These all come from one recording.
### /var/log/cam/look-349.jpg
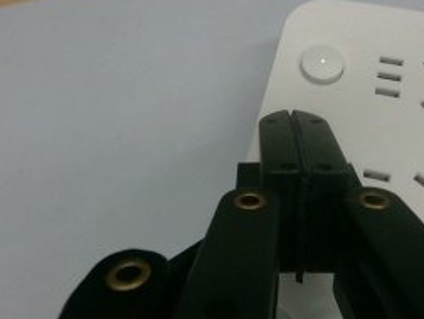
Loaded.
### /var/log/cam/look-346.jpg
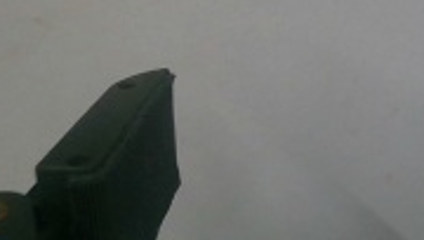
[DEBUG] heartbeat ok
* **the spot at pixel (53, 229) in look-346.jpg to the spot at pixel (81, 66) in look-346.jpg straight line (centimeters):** 10
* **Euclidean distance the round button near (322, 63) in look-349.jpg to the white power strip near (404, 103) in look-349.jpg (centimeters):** 3
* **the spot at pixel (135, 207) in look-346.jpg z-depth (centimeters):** 8
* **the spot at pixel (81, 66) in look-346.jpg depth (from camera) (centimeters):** 17
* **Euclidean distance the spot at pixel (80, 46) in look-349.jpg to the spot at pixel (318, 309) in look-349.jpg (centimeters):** 16
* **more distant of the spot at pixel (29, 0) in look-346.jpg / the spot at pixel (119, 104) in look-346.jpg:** spot at pixel (29, 0) in look-346.jpg
